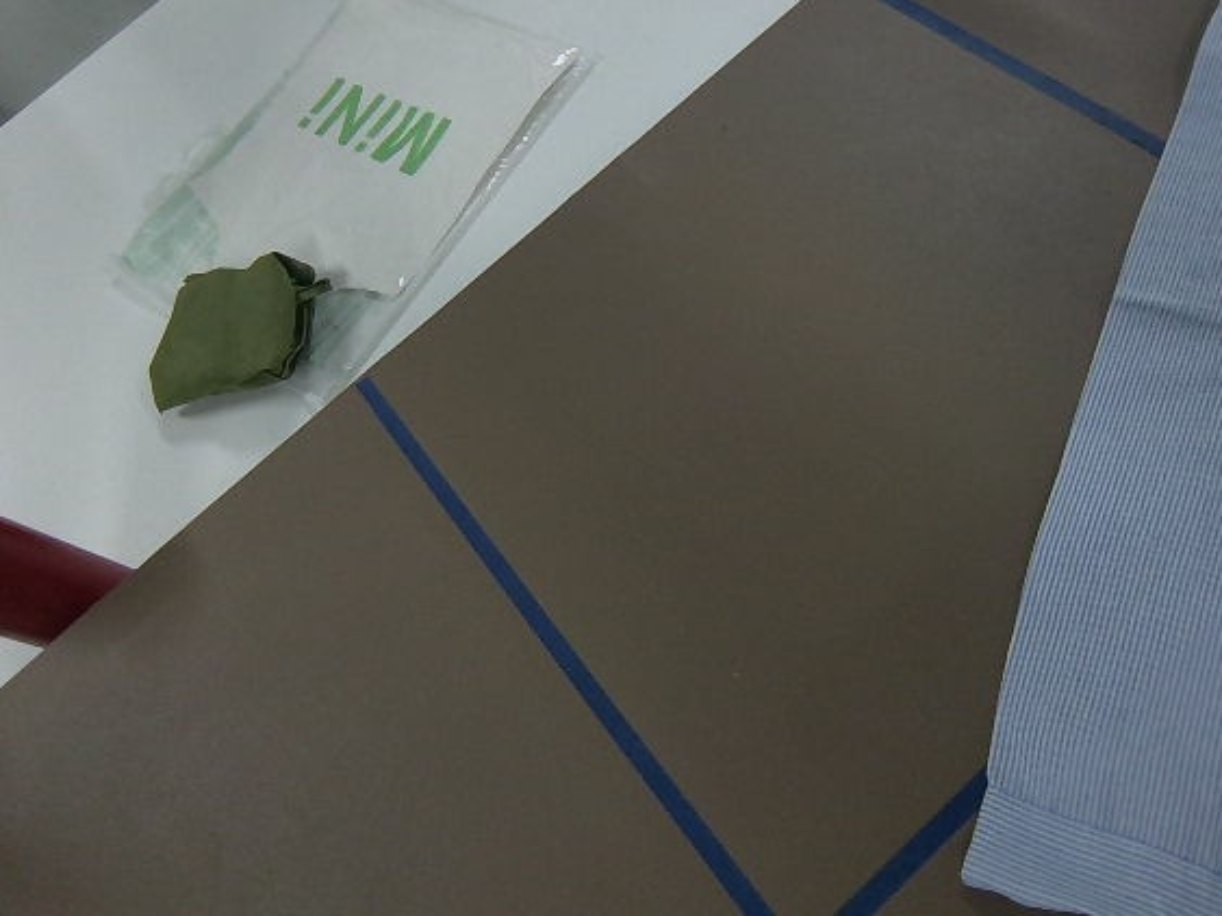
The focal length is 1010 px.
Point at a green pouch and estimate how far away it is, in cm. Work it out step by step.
Position in the image: (226, 331)
Endpoints: (157, 350), (316, 306)
Size in the image = sqrt((316 - 157)**2 + (350 - 306)**2) = 165 px
Actual size ~ 12.3 cm
Depth = focal length * actual size / size in the image = 1010 * 12.3 / 165 = 75.3 cm
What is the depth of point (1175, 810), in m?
0.39
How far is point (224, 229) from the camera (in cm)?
85.8
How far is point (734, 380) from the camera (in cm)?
53.7
